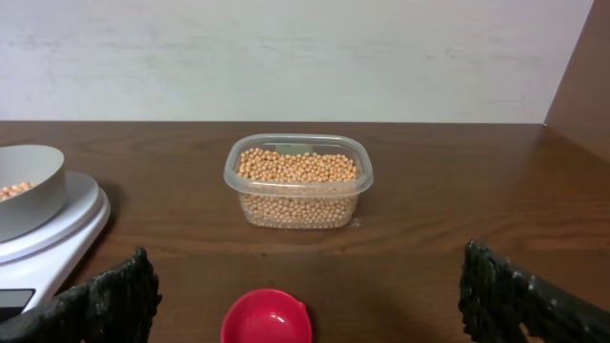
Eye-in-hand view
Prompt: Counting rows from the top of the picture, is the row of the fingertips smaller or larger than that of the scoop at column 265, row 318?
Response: Smaller.

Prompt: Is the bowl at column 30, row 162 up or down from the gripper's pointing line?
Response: Down.

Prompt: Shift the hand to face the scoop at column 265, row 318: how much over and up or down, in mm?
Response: Left 29 millimeters; down 132 millimeters.

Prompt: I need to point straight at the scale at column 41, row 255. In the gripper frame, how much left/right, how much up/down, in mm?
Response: Left 239 millimeters; down 117 millimeters.

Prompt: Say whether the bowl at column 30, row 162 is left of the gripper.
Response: Yes.

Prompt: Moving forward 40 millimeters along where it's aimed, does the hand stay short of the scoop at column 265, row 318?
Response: Yes.

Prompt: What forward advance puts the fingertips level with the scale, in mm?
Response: Approx. 149 millimeters.

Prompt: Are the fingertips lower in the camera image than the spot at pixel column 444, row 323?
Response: No.

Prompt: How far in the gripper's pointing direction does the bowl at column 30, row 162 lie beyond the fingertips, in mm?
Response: Approx. 226 millimeters.

